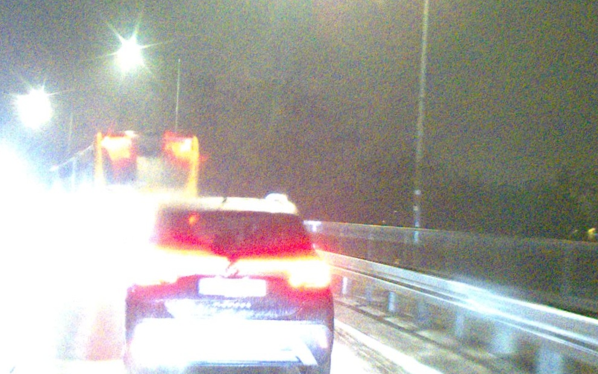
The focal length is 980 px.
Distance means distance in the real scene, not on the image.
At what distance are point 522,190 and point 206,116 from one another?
5165 cm

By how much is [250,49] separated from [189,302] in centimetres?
178

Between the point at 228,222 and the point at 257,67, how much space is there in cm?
108

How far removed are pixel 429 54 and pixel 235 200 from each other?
15164 mm

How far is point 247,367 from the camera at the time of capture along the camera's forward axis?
694 cm

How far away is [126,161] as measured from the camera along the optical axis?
875 inches

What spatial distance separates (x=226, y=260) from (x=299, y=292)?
1.88 ft

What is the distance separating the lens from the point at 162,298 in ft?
22.7

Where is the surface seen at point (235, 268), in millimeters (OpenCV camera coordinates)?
(-461, 560, 7025)

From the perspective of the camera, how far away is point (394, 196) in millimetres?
50948

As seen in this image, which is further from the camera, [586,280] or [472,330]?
[586,280]

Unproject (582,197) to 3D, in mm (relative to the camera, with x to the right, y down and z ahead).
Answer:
(17536, 627, 61666)

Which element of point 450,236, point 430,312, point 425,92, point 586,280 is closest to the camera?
point 430,312

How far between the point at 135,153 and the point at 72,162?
25.8 ft

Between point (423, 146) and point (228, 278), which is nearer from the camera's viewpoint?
point (228, 278)

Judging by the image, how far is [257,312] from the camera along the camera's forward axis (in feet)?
22.9

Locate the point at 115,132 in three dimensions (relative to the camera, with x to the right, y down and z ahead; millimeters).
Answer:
(-4185, -1186, 22032)

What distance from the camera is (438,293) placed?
1066cm

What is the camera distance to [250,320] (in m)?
6.97

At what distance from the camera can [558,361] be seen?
8.00 meters

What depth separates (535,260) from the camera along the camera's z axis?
1548 cm

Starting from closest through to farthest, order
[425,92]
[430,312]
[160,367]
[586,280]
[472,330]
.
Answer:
[160,367]
[472,330]
[430,312]
[586,280]
[425,92]

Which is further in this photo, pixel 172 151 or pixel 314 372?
pixel 172 151
